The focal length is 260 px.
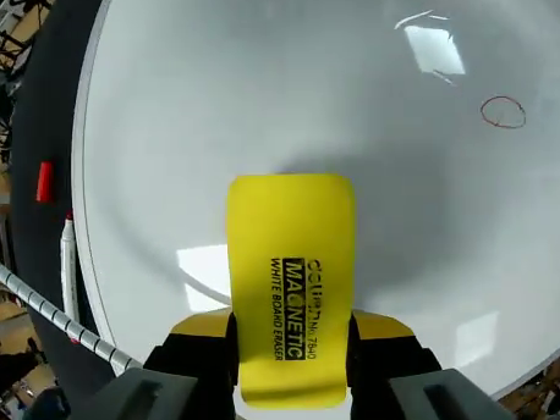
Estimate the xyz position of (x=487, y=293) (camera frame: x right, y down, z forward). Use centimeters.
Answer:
(15.2, 6.4, 13.8)

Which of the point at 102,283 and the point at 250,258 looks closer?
the point at 250,258

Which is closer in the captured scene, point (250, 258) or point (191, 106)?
point (250, 258)

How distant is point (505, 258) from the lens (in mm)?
136

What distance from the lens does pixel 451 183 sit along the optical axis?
0.461ft

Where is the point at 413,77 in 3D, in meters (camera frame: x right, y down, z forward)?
(0.090, -0.090, 0.141)

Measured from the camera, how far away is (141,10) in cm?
16.0

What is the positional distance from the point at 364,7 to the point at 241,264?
196 millimetres

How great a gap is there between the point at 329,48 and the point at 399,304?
0.176m

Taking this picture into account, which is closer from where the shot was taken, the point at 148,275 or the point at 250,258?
the point at 250,258

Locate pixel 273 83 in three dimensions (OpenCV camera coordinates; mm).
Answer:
(-5, -80, 150)

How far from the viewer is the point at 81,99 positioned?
0.165 metres

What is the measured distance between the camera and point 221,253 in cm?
15.4

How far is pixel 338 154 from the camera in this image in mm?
147

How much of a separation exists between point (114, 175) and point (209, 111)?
0.283ft

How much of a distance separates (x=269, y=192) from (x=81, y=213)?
17.7 cm

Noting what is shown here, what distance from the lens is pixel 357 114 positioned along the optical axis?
0.146m

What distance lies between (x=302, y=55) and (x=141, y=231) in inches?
6.34

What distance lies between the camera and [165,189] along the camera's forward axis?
0.516 ft

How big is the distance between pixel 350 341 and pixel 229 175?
113mm

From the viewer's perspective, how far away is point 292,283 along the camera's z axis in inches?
3.42
